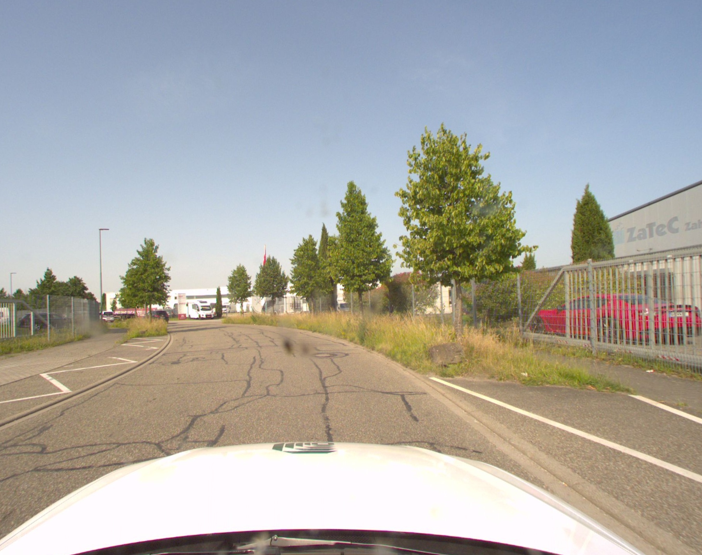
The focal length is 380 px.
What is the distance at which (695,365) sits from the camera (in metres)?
6.96

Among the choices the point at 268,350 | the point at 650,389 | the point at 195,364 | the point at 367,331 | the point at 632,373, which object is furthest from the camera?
the point at 367,331

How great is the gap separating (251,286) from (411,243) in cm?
3089

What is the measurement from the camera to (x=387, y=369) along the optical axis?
8524 millimetres

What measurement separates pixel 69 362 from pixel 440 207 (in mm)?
11053

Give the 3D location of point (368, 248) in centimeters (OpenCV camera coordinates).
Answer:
(62, -115, 1575)

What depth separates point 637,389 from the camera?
236 inches

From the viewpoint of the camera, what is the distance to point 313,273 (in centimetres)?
2359

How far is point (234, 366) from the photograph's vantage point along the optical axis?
893 centimetres

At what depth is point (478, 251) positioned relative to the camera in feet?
28.0

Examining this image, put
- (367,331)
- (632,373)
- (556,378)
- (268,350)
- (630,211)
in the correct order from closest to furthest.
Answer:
(556,378)
(632,373)
(268,350)
(367,331)
(630,211)

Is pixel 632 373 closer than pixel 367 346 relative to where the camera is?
Yes

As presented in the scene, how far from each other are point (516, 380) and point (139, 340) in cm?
1617

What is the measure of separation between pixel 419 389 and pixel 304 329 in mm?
15486

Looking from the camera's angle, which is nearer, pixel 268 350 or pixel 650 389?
pixel 650 389

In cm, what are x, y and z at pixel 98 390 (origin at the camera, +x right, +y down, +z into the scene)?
(-499, 218, 670)

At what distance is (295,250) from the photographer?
977 inches

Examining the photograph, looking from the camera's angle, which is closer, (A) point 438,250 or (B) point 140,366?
(A) point 438,250

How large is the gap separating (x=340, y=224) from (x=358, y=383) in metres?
10.5

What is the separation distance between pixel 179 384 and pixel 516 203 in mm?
7698

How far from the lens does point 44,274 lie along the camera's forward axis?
1904 inches

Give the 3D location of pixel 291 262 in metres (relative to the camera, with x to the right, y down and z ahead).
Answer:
(-3.94, -0.93, 24.01)

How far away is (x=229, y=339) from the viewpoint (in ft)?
53.5
